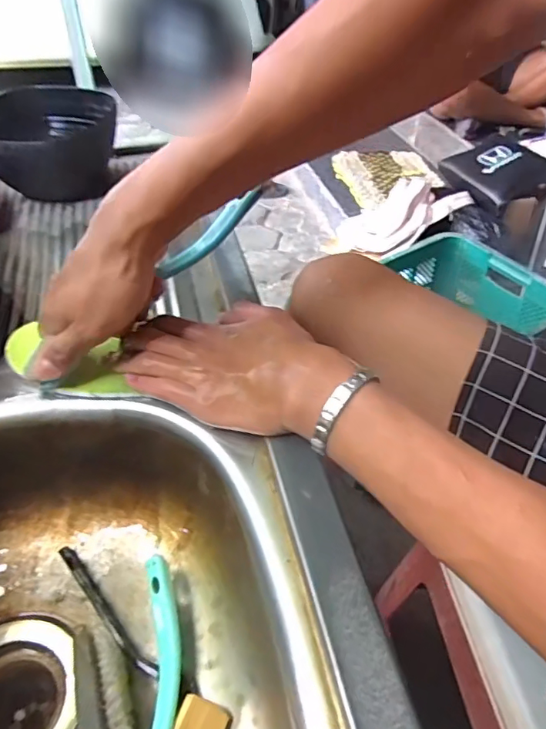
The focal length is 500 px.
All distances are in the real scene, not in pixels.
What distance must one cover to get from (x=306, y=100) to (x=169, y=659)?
37.5cm

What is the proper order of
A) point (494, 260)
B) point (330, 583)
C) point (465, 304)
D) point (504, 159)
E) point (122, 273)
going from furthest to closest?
point (504, 159)
point (465, 304)
point (494, 260)
point (122, 273)
point (330, 583)

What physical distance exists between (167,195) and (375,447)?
0.627 feet

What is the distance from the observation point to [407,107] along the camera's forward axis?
297 millimetres

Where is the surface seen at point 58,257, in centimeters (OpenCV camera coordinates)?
(-22.7, -11.3, 53.8)

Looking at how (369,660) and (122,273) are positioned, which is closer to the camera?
(369,660)

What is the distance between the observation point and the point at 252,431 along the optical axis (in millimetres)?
351

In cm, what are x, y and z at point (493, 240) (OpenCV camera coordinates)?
(58.5, -32.8, 133.3)

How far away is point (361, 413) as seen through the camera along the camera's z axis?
0.963 feet

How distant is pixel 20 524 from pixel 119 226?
0.276 m

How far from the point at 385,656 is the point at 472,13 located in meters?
0.327

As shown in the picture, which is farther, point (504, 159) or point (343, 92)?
point (504, 159)

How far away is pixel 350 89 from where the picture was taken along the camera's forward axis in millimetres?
283

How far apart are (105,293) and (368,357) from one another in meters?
0.241

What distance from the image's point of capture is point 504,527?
0.779ft

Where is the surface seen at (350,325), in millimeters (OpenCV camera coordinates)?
(72, -36, 465)

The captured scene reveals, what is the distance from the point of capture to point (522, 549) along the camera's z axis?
9.01 inches

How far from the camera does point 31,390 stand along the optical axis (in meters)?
0.397

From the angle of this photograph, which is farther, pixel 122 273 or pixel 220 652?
pixel 220 652

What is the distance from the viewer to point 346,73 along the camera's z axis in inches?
10.81

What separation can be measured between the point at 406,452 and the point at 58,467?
0.935 ft

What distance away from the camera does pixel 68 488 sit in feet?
1.404

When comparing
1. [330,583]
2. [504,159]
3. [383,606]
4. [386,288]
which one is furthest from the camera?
[504,159]
